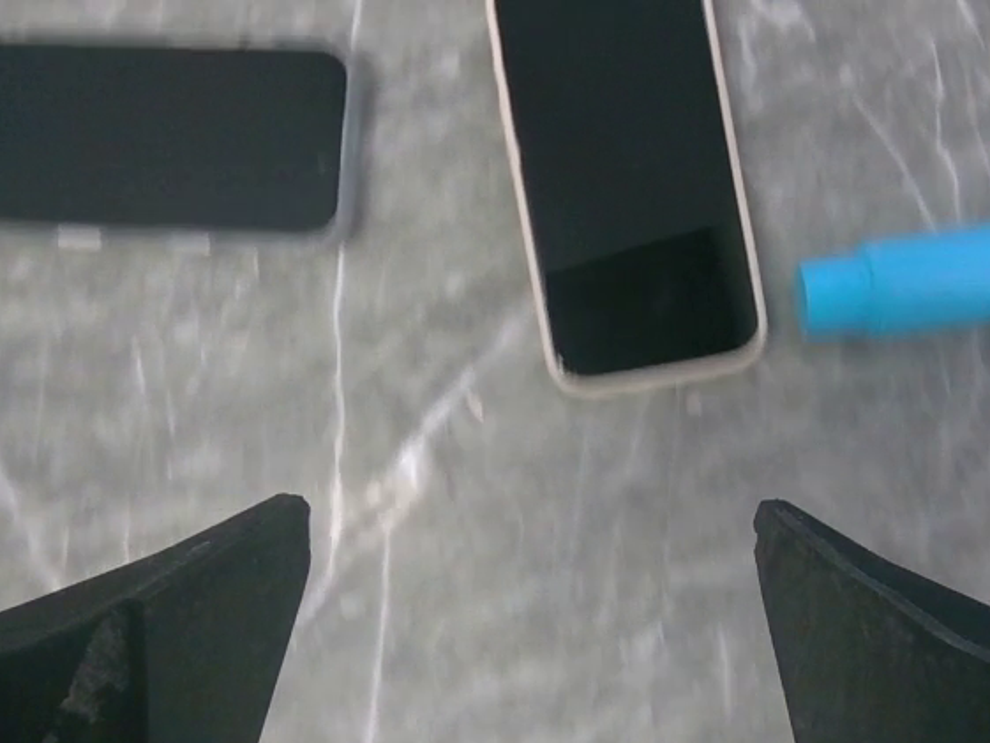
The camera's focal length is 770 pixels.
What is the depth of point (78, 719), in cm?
7.9
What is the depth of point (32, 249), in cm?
28.2
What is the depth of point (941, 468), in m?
0.264
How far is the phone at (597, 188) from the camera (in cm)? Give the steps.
Actual size ≈ 7.5 cm
Edges: (519, 202), (738, 164)
Apparent size = √((738 − 519)² + (202 − 164)²) = 222 px
Distance = focal length × actual size ÷ apparent size = 770 × 7.5 ÷ 222 = 26.0 cm
